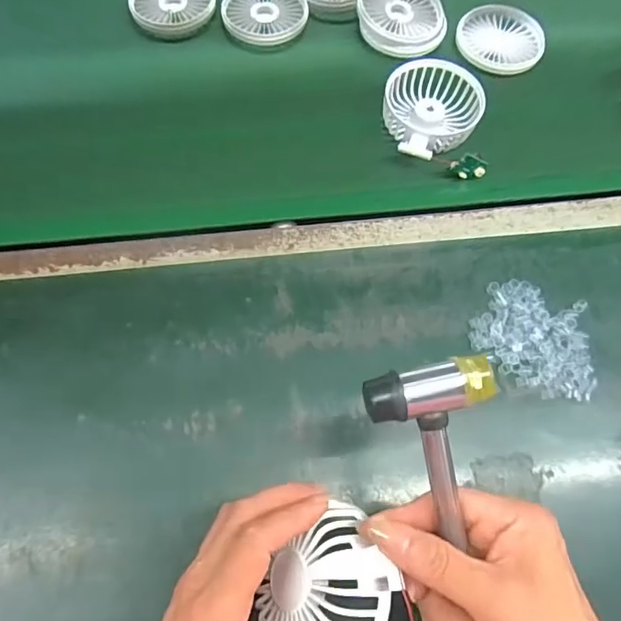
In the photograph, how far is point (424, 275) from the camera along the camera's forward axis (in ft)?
1.365

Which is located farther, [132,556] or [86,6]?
[86,6]

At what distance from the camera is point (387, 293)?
40.8 centimetres

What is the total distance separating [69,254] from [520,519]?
14.47 inches

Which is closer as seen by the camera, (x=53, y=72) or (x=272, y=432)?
(x=272, y=432)

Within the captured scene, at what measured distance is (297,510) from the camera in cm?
26.5

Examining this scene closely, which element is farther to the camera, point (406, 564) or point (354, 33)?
point (354, 33)

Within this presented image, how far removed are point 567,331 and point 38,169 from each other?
1.651 ft

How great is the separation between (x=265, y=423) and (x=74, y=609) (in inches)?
6.63

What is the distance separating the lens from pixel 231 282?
40.1 cm

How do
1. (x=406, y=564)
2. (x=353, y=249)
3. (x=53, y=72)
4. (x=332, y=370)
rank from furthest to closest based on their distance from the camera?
(x=53, y=72) → (x=353, y=249) → (x=332, y=370) → (x=406, y=564)

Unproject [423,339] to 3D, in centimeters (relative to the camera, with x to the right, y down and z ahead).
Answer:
(8.8, 2.3, 39.7)

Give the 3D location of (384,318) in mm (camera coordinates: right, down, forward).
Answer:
(58, 7, 400)

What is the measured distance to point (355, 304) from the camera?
0.401 metres

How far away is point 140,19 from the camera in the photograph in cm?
52.0

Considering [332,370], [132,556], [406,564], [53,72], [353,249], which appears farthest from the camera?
[53,72]

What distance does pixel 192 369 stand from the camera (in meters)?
0.370

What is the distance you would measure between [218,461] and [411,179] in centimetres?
30.5

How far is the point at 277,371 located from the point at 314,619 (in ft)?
0.551

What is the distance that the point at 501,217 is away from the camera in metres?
0.451

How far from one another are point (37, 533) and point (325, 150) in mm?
396

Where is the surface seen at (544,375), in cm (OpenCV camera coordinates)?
(17.6, 5.0, 38.6)

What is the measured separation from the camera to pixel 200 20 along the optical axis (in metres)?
0.529
